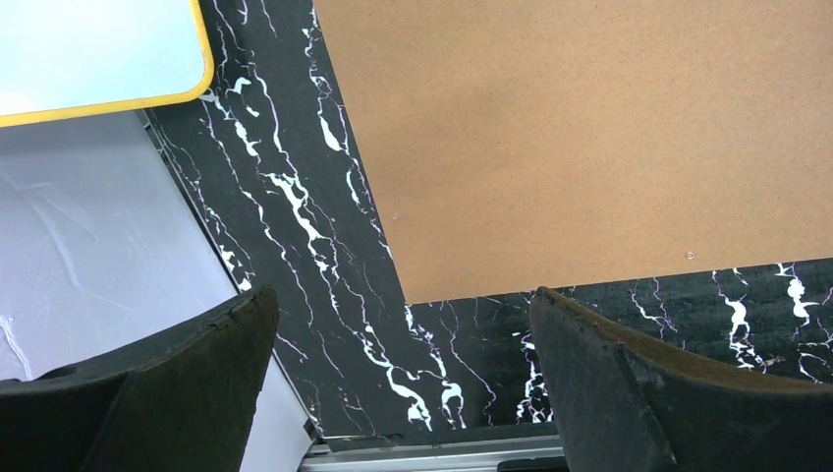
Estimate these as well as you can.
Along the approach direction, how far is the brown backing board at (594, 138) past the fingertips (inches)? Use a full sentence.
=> Ignoring sideways offset, the brown backing board at (594, 138) is ahead of the fingertips along the tool axis by 5.2 in.
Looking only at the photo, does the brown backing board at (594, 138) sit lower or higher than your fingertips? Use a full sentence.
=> The brown backing board at (594, 138) is higher in the photo.
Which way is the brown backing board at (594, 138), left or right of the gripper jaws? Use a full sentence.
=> Relative to my fingers, the brown backing board at (594, 138) is on my right.
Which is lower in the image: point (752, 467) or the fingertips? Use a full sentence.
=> In the image, point (752, 467) appears lower than the fingertips.
